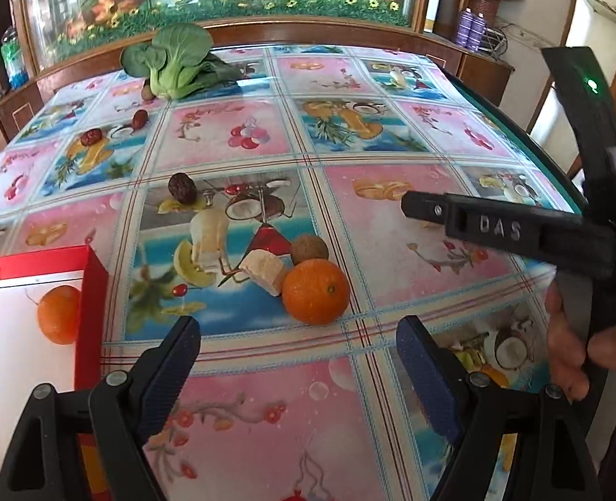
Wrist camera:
Operator: Is the pale chunk at x=264, y=271 or pixel x=191, y=64 the nearer one?
Robot: It looks like the pale chunk at x=264, y=271 is nearer.
Operator: Is the leafy green vegetable at x=173, y=62 or the brown round fruit at x=308, y=249 the nearer one?
Robot: It looks like the brown round fruit is nearer.
Operator: Is the tablecloth at x=395, y=121 or the red box at x=95, y=272 the nearer one?
Robot: It looks like the red box is nearer.
